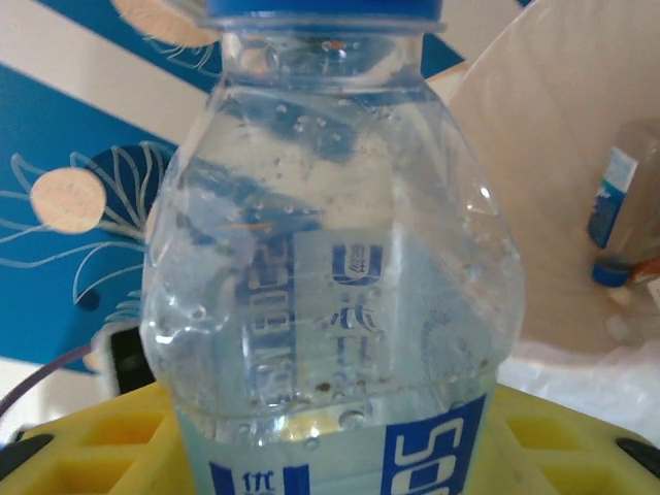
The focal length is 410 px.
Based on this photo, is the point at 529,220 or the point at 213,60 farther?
the point at 213,60

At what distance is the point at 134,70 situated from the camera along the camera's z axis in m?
0.669

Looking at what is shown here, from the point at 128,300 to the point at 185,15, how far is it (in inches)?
19.69

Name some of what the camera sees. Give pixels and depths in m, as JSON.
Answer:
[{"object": "bin", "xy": [567, 135], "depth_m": 0.358}, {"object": "bottle", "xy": [619, 201], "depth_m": 0.357}]

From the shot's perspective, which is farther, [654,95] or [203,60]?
[203,60]

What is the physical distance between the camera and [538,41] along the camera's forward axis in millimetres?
303

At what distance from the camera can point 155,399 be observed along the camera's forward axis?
7.5 centimetres

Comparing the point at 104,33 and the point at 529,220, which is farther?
the point at 104,33

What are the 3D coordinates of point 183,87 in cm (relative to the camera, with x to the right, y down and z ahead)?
(-25.4, -28.1, 70.6)

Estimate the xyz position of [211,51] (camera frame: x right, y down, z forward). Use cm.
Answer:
(-20.8, -35.3, 72.3)

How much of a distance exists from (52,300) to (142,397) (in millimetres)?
683

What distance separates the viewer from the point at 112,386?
0.232 meters

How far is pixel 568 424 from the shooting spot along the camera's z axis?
0.224ft

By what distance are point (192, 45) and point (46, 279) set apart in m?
0.459

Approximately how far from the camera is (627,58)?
30.3cm

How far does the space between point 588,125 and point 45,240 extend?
726 millimetres

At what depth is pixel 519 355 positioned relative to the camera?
20.0cm

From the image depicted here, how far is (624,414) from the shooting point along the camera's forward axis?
0.544 ft
